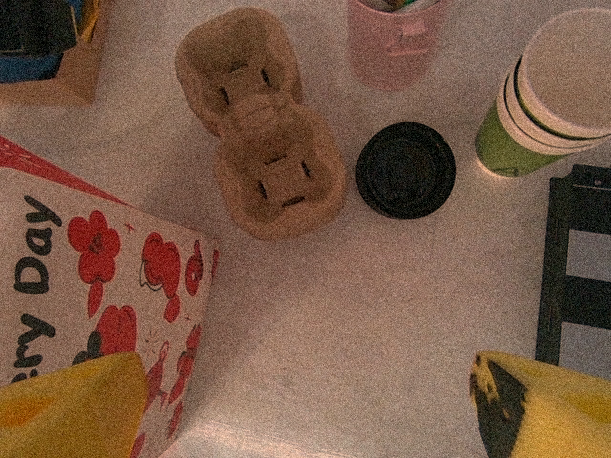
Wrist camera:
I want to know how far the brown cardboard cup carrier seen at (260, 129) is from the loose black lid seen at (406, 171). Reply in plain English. They're about 145 mm apart.
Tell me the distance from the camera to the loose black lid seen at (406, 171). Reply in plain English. Close to 363 mm.
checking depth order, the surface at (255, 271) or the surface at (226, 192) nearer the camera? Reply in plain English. It looks like the surface at (226, 192) is nearer.
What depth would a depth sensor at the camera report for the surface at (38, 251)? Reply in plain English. Its depth is about 161 mm.
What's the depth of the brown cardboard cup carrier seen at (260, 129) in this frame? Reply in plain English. Looks like 329 mm.
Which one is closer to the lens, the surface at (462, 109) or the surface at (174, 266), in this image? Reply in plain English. Looks like the surface at (174, 266).
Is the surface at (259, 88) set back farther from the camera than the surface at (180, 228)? Yes.
